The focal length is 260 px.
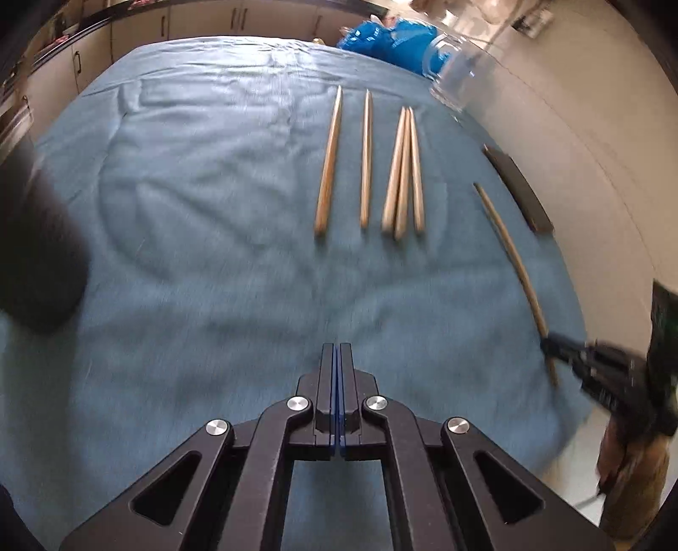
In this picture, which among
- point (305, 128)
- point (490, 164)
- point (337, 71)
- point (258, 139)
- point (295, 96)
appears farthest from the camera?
point (490, 164)

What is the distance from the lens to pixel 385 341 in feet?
0.46

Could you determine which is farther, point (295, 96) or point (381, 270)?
point (295, 96)

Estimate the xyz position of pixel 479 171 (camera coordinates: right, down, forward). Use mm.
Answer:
(191, -150, 287)

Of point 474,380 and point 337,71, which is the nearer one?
point 474,380

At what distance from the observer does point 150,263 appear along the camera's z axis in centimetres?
11.5

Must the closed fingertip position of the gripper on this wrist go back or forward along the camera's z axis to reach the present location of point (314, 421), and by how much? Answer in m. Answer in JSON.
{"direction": "back", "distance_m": 0.059}

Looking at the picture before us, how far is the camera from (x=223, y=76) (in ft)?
0.70

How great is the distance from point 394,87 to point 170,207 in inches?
15.30

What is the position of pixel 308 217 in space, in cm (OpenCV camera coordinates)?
(-1.8, -4.2, 16.1)

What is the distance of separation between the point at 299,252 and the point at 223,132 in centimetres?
12.8

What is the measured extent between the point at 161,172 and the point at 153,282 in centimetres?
8.5

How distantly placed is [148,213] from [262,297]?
0.301ft

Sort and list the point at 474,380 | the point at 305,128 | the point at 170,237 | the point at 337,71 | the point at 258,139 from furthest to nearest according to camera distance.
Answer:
the point at 337,71 → the point at 305,128 → the point at 258,139 → the point at 474,380 → the point at 170,237

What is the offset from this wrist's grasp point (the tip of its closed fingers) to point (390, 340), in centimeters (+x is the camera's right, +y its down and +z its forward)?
(3.1, -0.3, 1.2)

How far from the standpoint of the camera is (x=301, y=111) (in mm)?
214

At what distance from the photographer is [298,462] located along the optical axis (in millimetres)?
99

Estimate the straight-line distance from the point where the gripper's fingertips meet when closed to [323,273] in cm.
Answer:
4.4

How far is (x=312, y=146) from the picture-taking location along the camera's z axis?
19.3 cm

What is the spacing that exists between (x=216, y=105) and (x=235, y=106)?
0.75 inches

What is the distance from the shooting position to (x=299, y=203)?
0.535ft

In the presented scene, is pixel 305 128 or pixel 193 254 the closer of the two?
pixel 193 254

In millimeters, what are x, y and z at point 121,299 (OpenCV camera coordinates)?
(-113, 8, 102)

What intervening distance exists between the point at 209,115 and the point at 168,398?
0.730ft

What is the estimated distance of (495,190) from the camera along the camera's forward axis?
0.28 m

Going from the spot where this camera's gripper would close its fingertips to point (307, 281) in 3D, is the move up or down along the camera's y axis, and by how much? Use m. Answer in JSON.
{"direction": "up", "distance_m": 0.036}

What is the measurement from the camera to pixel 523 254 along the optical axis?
0.789ft
